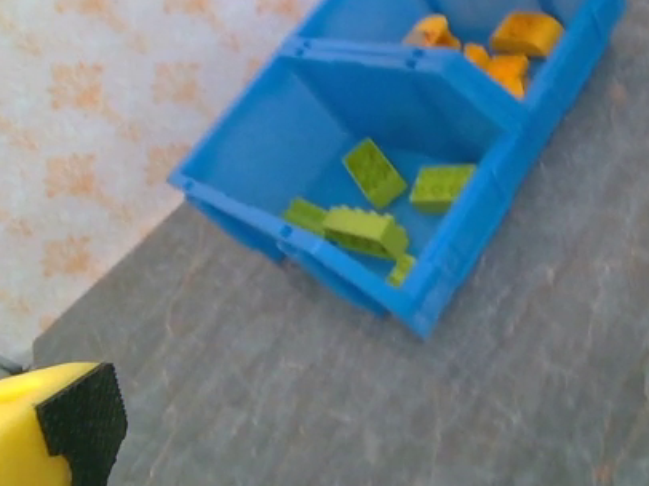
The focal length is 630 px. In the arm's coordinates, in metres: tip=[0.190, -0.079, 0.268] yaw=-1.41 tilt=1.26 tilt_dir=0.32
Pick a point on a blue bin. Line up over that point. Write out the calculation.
Blue bin: at (341, 85)
Going straight down, the gripper lands: below the image
Offset right in the image ≈ -0.169 m
Offset up in the image ≈ 0.364 m
Image right, in the arm's axes = (cos(yaw), sin(yaw)) = (cos(-1.41), sin(-1.41)) = (0.160, -0.987)
Image up, in the arm's axes = (-sin(yaw), cos(yaw)) = (0.987, 0.160)
Move = offset right * image right + offset up * image up = -0.169 * (0.160, -0.987) + 0.364 * (0.987, 0.160) = (0.332, 0.225) m
New position = tip + move = (0.190, -0.079) + (0.332, 0.225) = (0.522, 0.146) m
Length of the move = sqrt(0.332^2 + 0.225^2) = 0.401 m
Already lined up (within 0.02 m)? 0.401 >= 0.02, so no
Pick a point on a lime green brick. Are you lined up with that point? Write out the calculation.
Lime green brick: at (366, 162)
Going straight down, the gripper lands: below the image
Offset right in the image ≈ -0.177 m
Offset up in the image ≈ 0.330 m
Image right, in the arm's axes = (cos(yaw), sin(yaw)) = (cos(-1.41), sin(-1.41)) = (0.160, -0.987)
Image up, in the arm's axes = (-sin(yaw), cos(yaw)) = (0.987, 0.160)
Move = offset right * image right + offset up * image up = -0.177 * (0.160, -0.987) + 0.330 * (0.987, 0.160) = (0.297, 0.227) m
New position = tip + move = (0.190, -0.079) + (0.297, 0.227) = (0.487, 0.148) m
Length of the move = sqrt(0.297^2 + 0.227^2) = 0.374 m
Lined up (within 0.02 m)? 0.374 >= 0.02, so no
